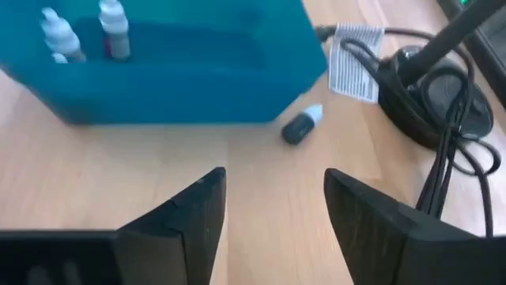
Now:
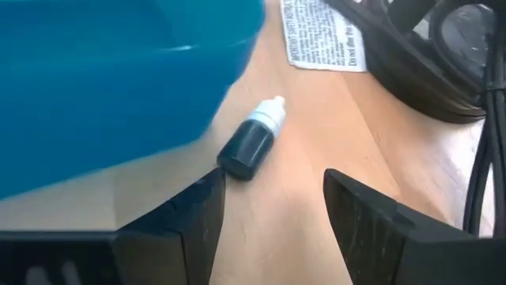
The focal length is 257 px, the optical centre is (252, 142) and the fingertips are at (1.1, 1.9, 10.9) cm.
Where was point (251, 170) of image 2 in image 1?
[299, 140]
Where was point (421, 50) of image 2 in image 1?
[414, 98]
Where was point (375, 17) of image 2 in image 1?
[388, 73]
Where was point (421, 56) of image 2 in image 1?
[413, 102]
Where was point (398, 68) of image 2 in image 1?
[398, 106]
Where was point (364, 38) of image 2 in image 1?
[378, 84]
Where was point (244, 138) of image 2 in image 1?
[298, 122]
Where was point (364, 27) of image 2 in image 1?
[378, 79]
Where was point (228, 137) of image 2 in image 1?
[287, 121]
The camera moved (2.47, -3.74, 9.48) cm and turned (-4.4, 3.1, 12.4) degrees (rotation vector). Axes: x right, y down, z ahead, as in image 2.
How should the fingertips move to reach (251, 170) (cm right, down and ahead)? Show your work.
Match in image 1: (299, 140)
Lens distortion: small
Corrected for the turn = (299, 140) rotated by (4.4, -3.1, -12.4) degrees = (281, 112)
Disparity in y = 112 - 170 = -58 px
Pixels from centre = 112 - 142 = -30 px
Depth = (focal length * move down - pixels from centre * move ahead) / disparity = (257 * (-3.74) - (-30) * 9.48) / (-58) = (-961.18 - (-284.4)) / (-58) = -676.78 / (-58) = 11.7 cm
Right of the camera = (x - centre x) * depth / focal length = (251 - 252) * 11.7 / 257 = 0.0 cm
Down from the camera = (y - centre y) * depth / focal length = (170 - 142) * 11.7 / 257 = 1.3 cm
From the fingertips = (right, down, depth) - fingertips = (0.0, 1.3, 11.7) - (1.1, 1.9, 10.9) = (-1.1, -0.6, 0.8) cm
Between the fingers? maybe
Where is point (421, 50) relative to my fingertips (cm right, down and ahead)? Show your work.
Match in image 1: (414, 98)
Lens distortion: small
Corrected for the turn = (414, 98) rotated by (4.4, -3.1, -12.4) degrees = (383, 47)
Disparity in x = 383 - 421 = -38 px
Pixels from centre = 383 - 252 = 131 px
Depth = (focal length * move right - pixels from centre * move ahead) / disparity = (257 * 2.47 - 131 * 9.48) / (-38) = (634.79 - 1241.88) / (-38) = -607.09 / (-38) = 16.0 cm
Right of the camera ≈ 10.7 cm
Down from the camera ≈ -5.8 cm
From the fingertips = (right, down, depth) - fingertips = (10.7, -5.8, 16.0) - (1.1, 1.9, 10.9) = (9.6, -7.7, 5.1) cm
Between the fingers? no
